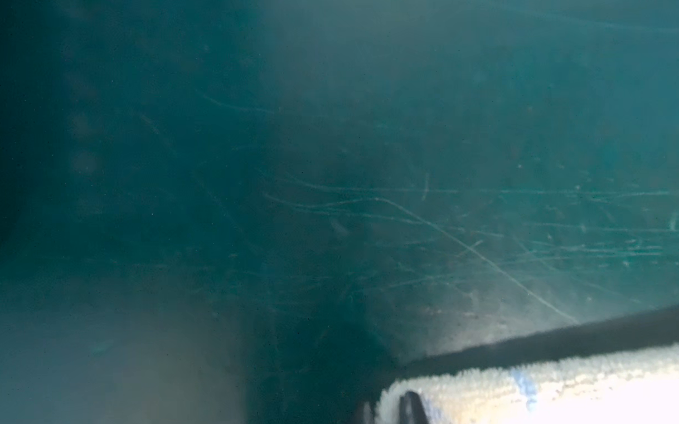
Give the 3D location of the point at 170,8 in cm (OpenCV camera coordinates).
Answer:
(-3.9, -4.5, 9.2)

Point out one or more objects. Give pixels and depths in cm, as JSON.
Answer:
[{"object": "cream towel", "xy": [667, 410], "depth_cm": 9.2}]

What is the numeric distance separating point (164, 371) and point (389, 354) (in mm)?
56

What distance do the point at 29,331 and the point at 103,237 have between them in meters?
0.027

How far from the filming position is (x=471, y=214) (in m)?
0.093

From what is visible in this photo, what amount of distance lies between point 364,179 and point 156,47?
5.8 cm

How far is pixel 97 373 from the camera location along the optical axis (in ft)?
0.332

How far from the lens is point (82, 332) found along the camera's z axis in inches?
3.95

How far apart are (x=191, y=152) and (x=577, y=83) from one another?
9.9cm

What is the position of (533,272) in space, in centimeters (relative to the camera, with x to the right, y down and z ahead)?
(5.1, 1.5, 9.4)

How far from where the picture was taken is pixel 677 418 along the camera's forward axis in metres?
0.092

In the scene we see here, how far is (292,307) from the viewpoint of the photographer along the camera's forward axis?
0.098 m

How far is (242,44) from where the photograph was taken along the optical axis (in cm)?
9.2

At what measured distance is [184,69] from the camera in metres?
0.094

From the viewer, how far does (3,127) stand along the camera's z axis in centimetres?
9.7
